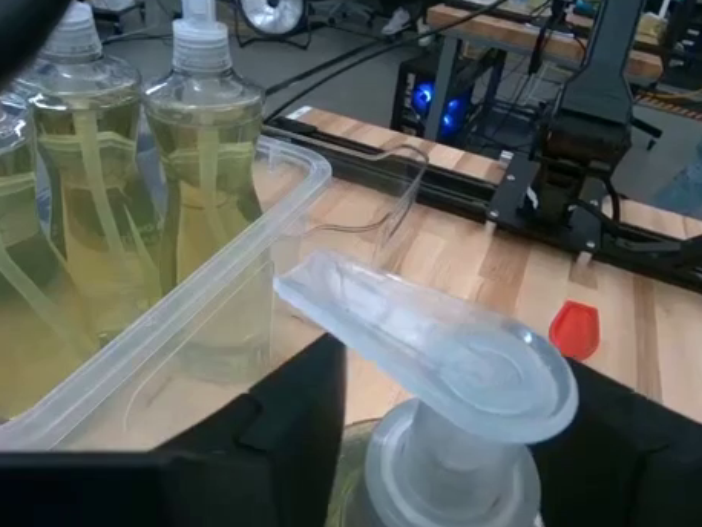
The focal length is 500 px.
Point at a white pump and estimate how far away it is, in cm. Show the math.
Position in the image: (201, 49)
Endpoints: (173, 30), (226, 30)
Size in the image = 226 − 173 = 53 px
Real size ≈ 2.5 cm
Depth = focal length × real size ÷ size in the image = 500 × 2.5 ÷ 53 = 23.6 cm
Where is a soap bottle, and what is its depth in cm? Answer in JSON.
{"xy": [436, 472], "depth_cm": 8.8}
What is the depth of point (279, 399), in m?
0.072
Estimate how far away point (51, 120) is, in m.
0.238
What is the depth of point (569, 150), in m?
0.481
